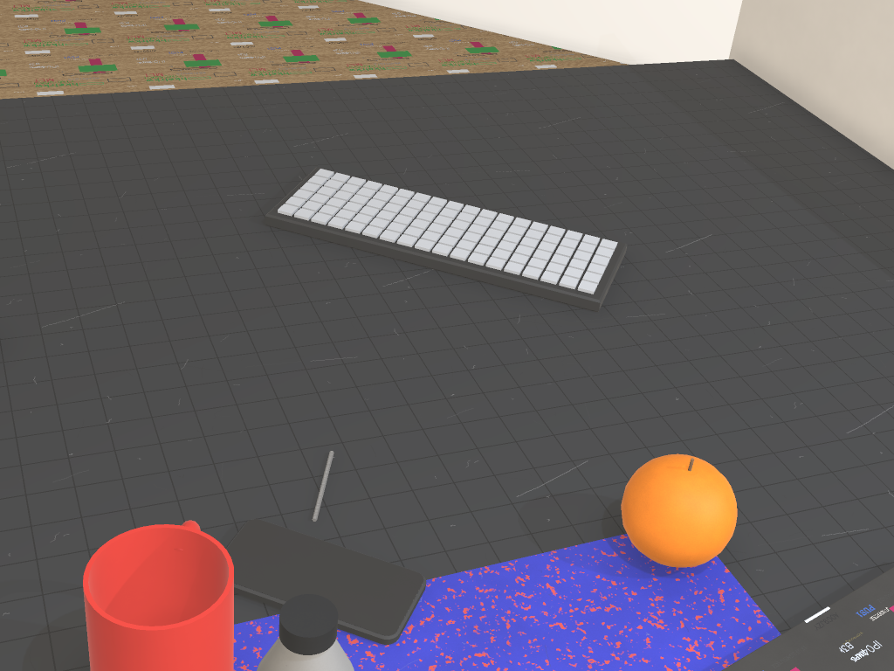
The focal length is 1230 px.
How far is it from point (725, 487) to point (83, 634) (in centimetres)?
45.4

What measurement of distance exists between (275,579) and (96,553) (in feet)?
0.529

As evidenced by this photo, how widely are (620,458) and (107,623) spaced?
0.473 m

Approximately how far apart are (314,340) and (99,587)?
1.369ft

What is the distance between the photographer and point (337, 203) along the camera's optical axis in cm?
129.8

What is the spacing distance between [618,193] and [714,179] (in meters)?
0.139

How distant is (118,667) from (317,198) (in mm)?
694

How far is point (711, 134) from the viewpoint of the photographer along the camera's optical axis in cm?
159.4

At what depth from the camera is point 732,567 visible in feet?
3.006

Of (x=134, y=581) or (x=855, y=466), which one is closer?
(x=134, y=581)

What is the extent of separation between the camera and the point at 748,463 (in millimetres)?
1023

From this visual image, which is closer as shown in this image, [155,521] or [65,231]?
[155,521]

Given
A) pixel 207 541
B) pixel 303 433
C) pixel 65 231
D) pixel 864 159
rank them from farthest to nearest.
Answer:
pixel 864 159, pixel 65 231, pixel 303 433, pixel 207 541

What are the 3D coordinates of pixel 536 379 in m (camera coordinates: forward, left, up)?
(1.094, -0.080, -0.039)

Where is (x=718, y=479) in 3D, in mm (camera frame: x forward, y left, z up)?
(884, -195, -104)

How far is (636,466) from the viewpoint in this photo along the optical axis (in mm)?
1005

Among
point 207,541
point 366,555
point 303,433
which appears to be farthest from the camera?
point 303,433

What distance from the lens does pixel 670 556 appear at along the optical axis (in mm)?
877

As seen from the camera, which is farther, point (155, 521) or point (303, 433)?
point (303, 433)

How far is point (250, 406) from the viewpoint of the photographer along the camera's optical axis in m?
1.020

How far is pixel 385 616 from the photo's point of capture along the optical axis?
82.9 centimetres

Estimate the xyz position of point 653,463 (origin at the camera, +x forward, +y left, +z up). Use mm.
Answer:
(897, -151, -93)

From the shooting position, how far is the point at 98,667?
27.89 inches
